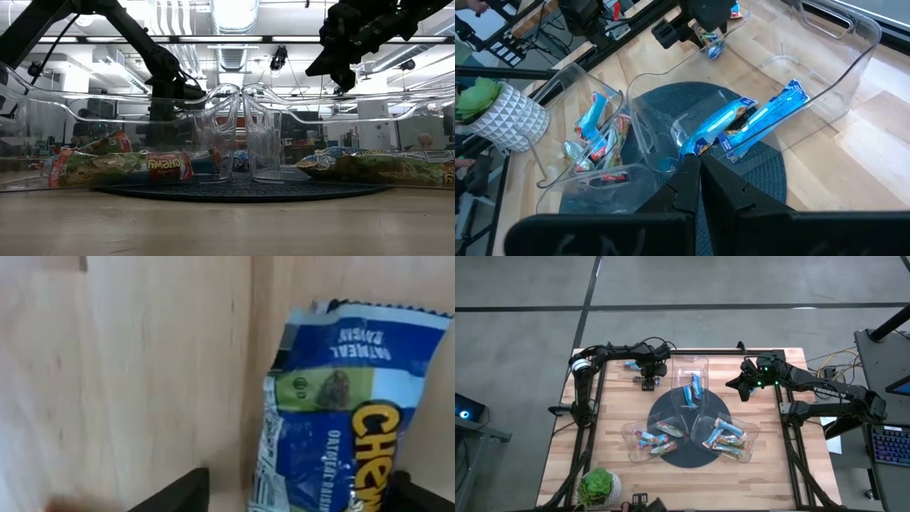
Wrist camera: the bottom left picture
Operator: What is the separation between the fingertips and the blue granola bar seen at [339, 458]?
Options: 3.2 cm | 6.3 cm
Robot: 3.2 cm
